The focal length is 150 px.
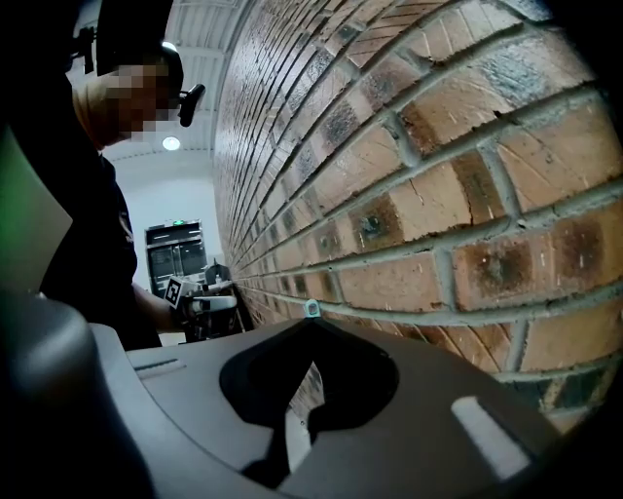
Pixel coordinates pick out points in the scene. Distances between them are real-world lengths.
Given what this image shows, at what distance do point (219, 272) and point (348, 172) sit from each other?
8.680ft

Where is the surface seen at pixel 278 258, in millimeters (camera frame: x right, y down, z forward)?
(-80, 26, 331)

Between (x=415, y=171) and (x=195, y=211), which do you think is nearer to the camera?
(x=415, y=171)

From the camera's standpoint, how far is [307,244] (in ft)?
0.74

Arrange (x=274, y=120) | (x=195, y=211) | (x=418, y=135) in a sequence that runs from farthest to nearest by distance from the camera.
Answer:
(x=195, y=211), (x=274, y=120), (x=418, y=135)

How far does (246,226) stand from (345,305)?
20.25 inches

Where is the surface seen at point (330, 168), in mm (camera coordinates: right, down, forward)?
(20, -93, 159)

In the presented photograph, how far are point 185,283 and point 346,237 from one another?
35.9 centimetres

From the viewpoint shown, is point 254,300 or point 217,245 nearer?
point 254,300

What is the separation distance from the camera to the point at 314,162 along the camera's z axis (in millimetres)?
178

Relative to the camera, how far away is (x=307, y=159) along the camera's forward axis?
0.19 m

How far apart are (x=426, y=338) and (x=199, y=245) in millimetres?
5233

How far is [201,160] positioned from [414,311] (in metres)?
6.59

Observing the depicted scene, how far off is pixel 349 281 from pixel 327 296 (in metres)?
0.06

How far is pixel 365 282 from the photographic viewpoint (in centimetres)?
14.8

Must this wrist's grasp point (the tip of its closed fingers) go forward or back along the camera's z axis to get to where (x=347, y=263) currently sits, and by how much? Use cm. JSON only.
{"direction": "forward", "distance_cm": 6.0}

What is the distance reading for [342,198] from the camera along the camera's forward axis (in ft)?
0.51

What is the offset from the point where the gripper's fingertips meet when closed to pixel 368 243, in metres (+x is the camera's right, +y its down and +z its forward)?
(0.060, -0.057, 0.031)

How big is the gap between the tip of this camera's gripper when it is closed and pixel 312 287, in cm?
13.0

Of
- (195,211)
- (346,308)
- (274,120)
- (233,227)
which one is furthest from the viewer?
(195,211)

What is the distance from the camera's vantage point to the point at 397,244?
0.11m

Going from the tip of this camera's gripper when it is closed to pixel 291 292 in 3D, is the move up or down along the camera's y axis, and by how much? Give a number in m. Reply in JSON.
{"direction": "down", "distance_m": 0.046}

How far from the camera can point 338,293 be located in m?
0.19

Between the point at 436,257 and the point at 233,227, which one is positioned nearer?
the point at 436,257

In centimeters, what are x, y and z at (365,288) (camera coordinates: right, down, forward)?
(5.5, 4.4, 14.9)

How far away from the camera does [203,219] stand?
402.2 cm

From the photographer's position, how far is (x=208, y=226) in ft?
13.39
